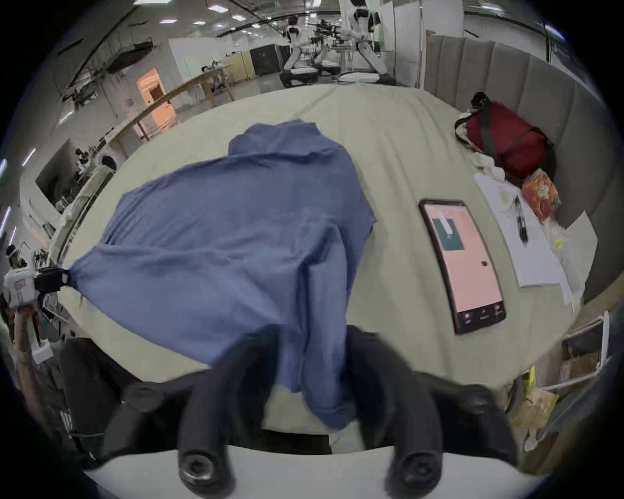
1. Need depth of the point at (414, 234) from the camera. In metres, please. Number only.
0.187
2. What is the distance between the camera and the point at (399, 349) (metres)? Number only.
0.132
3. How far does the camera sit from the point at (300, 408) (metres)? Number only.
0.119
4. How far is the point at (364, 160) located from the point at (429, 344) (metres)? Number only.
0.266
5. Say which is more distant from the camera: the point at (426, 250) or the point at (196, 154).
point at (196, 154)
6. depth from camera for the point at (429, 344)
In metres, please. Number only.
0.129
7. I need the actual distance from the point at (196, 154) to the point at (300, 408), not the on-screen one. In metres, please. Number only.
0.560
